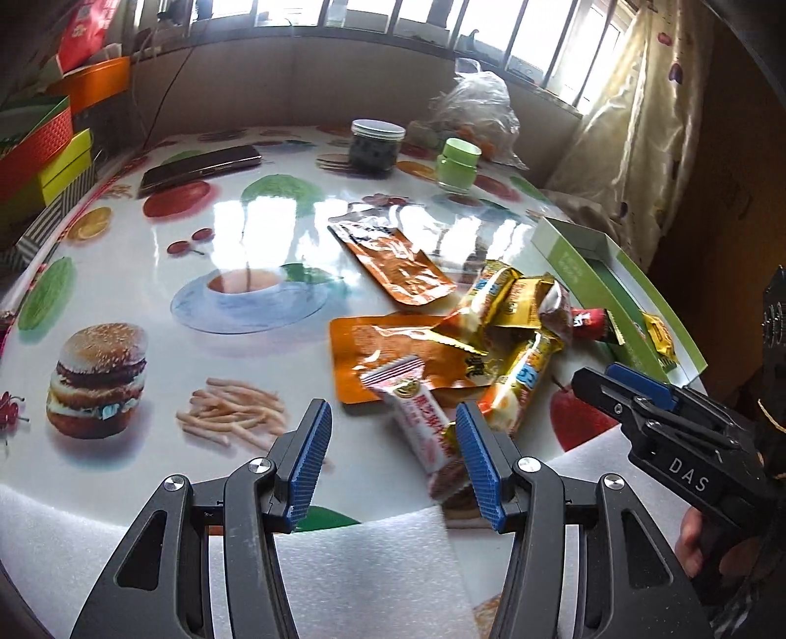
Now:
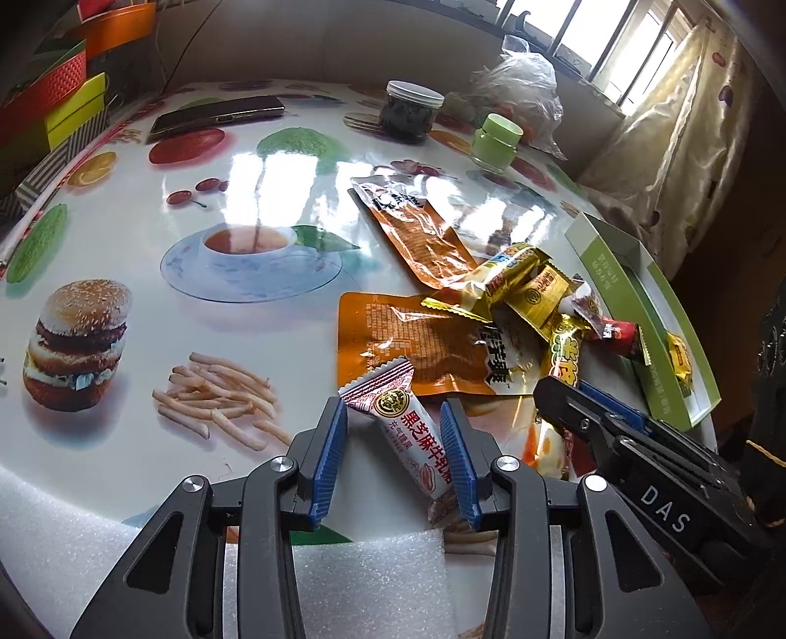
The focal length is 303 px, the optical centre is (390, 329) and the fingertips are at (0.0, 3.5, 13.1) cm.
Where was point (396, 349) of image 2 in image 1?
[383, 360]
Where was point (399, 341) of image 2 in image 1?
[385, 353]
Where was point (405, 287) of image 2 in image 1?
[384, 307]
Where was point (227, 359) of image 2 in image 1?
[239, 380]
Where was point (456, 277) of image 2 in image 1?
[430, 293]
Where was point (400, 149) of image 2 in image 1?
[370, 184]
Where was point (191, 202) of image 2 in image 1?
[190, 251]
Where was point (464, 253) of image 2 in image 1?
[435, 270]
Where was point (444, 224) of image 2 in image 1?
[414, 247]
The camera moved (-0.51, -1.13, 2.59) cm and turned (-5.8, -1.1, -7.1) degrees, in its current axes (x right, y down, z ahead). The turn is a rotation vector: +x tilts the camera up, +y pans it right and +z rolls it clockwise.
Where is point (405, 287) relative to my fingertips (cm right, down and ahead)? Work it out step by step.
In image 1: (384, 307)
Lens distortion: too large to triangulate
Depth by eye ≈ 17.4 cm
Right of the camera = (x − centre x) × depth ÷ focal length = (405 − 390) × 17.4 ÷ 303 = 0.9 cm
Down from the camera = (y − centre y) × depth ÷ focal length = (287 − 329) × 17.4 ÷ 303 = -2.4 cm
From the fingertips = (right, down, depth) − fingertips = (0.9, -2.4, 17.4) − (0.0, 3.5, 13.1) = (0.9, -5.9, 4.3) cm
If I closed now, would that point be between the fingertips? no
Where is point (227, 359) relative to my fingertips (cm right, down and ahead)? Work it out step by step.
In image 1: (239, 380)
Lens distortion: large, but it mostly cancels out here
With the camera's turn undone = (239, 380) rotated by (5.8, 1.1, 7.1) degrees = (244, 330)
Disparity in y = 330 − 359 = -29 px
Pixels from centre = 330 − 329 = 1 px
Depth = (focal length × move down − pixels from centre × move ahead) ÷ disparity = (303 × (-1.13) − 1 × 2.59) ÷ (-29) = (-342.39 − 2.59) ÷ (-29) = -344.98 ÷ (-29) = 11.9 cm
Right of the camera ≈ -7.2 cm
Down from the camera ≈ 1.3 cm
From the fingertips = (right, down, depth) − fingertips = (-7.2, 1.3, 11.9) − (0.0, 3.5, 13.1) = (-7.2, -2.2, -1.2) cm
If I closed now, would that point be between the fingertips? no
